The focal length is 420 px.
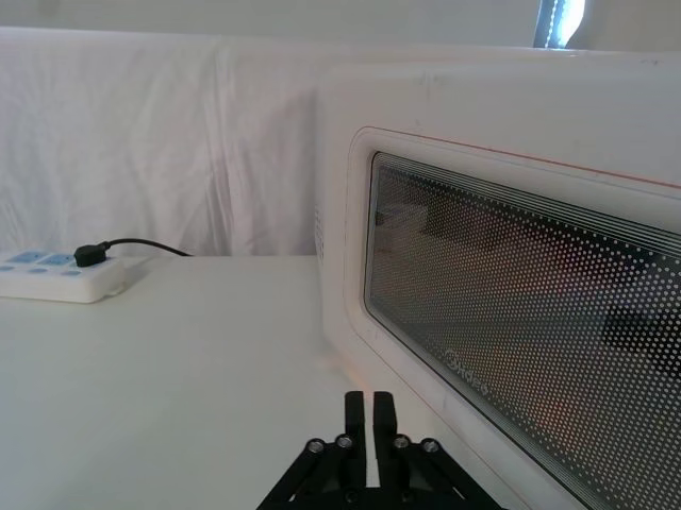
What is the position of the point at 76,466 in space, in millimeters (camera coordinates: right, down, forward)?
(-171, 136, 267)

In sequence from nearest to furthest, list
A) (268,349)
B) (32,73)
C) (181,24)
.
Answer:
(268,349), (32,73), (181,24)

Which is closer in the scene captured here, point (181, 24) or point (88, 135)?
point (88, 135)

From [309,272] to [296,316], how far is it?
0.389ft

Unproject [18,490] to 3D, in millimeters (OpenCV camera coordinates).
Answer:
(-194, 141, 251)

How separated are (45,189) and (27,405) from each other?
41.9 cm

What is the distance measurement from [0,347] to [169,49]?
1.395 ft

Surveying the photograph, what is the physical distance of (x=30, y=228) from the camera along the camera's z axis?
0.63 meters

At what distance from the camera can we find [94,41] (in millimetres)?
569

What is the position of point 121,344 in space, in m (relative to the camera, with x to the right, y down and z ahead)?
(-0.210, 0.085, 0.396)

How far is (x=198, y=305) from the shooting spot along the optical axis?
47.2cm

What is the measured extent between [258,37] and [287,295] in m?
0.38

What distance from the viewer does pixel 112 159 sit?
614 millimetres

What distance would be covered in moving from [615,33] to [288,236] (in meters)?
0.76

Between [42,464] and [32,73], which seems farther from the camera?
[32,73]

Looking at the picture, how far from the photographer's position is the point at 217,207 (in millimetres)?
658

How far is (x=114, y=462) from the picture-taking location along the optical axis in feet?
0.89

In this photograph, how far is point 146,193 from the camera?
0.64 meters

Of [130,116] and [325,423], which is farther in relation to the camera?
[130,116]

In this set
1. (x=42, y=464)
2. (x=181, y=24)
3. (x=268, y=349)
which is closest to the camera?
(x=42, y=464)

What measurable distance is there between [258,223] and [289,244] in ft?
0.21

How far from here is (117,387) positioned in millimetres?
339

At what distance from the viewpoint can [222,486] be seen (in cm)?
25.7
